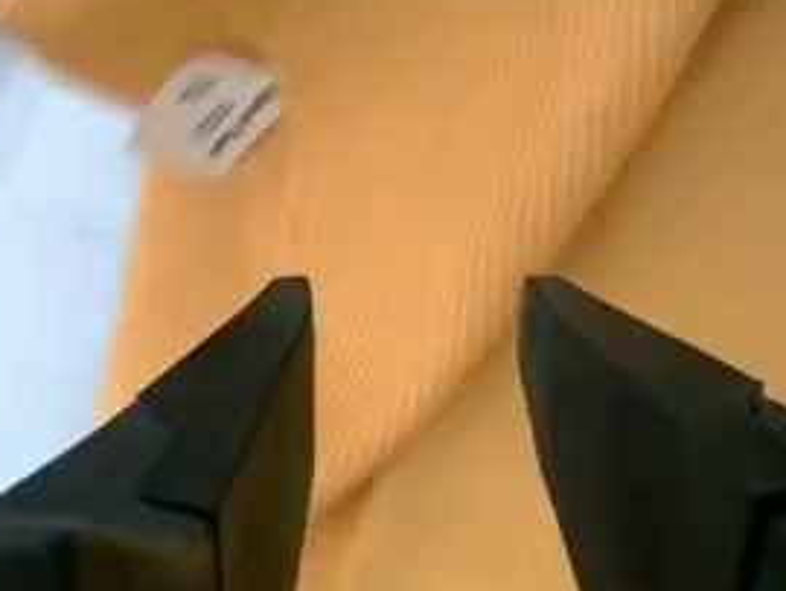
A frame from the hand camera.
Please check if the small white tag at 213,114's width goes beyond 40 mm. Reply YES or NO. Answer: NO
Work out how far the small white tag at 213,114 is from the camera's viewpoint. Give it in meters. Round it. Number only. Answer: 0.26
